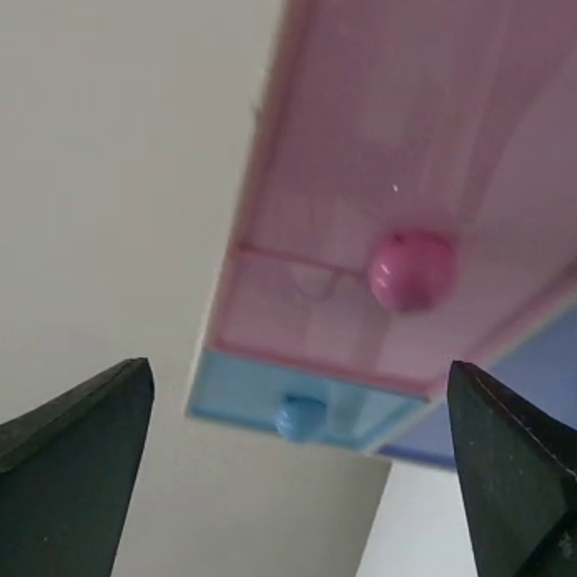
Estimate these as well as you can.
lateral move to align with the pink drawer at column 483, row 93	right by 3cm
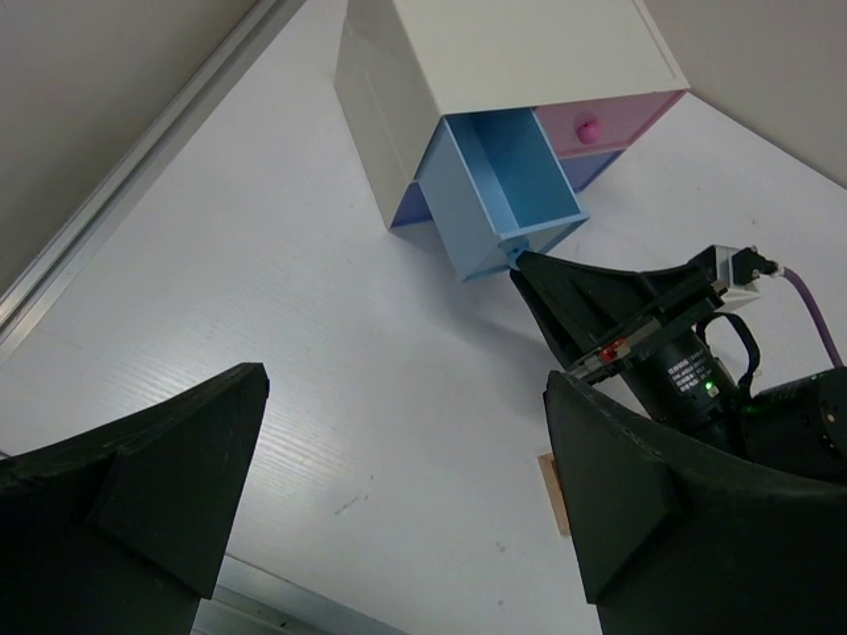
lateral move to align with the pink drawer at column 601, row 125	right by 15cm
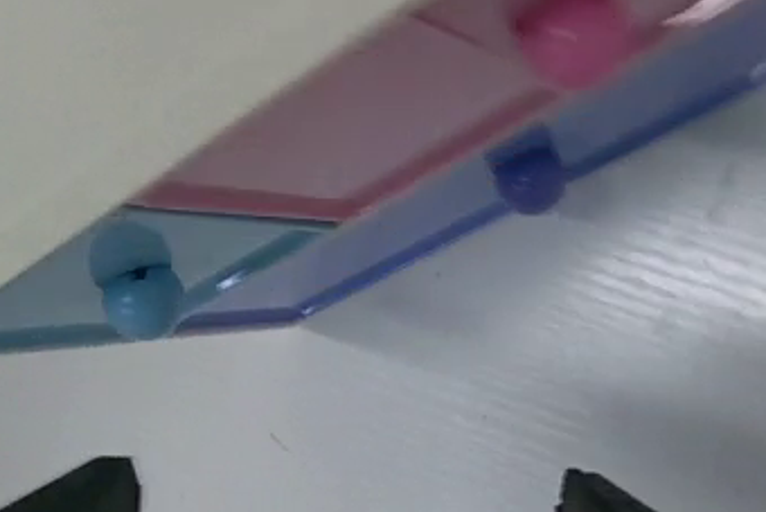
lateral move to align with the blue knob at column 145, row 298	left by 5cm
